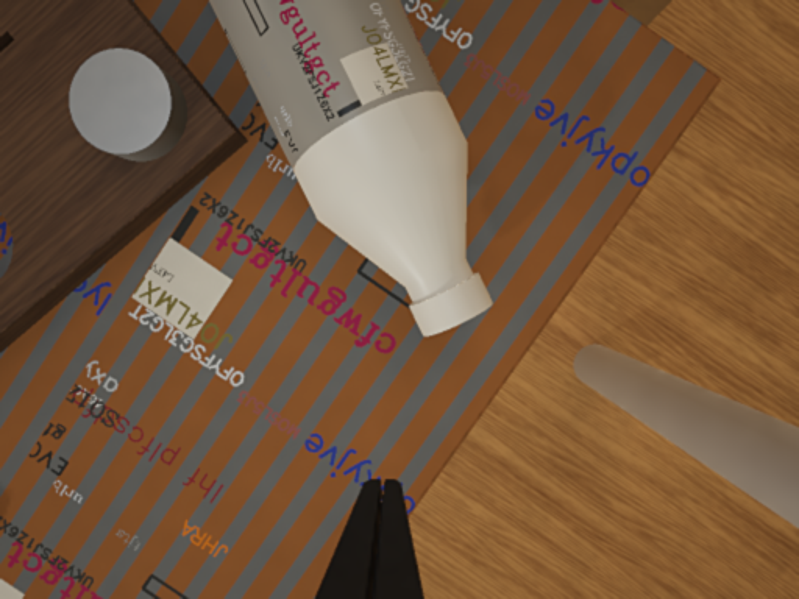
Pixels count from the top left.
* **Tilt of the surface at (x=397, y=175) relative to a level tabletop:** 27 deg
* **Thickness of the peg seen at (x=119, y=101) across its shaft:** 40 mm
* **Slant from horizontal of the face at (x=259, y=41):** 39 deg
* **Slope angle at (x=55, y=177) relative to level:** 0 deg
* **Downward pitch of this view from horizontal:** 86 deg
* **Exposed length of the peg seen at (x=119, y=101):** 15 mm
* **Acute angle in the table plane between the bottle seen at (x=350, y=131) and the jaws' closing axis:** 65 deg
